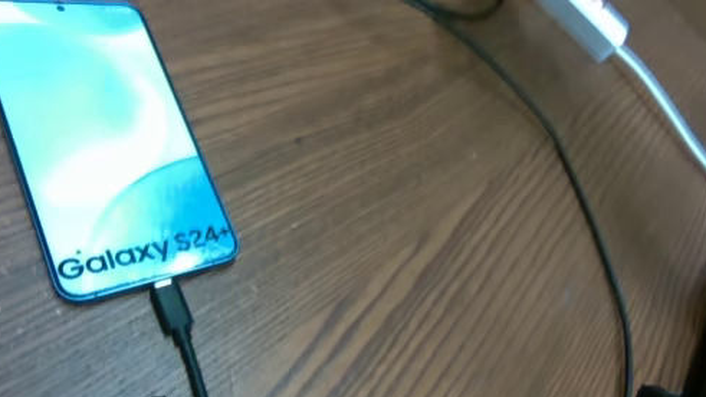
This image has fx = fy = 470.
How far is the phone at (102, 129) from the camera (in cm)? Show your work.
Actual size ≈ 7.6 cm
Edges: (13, 159), (178, 105)
Size in pixels = √((178 - 13)² + (159 - 105)²) = 174 px
Distance = focal length × actual size / size in pixels = 470 × 7.6 / 174 = 20.5 cm
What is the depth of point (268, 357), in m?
0.21
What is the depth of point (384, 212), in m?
0.28
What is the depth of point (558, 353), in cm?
29.8
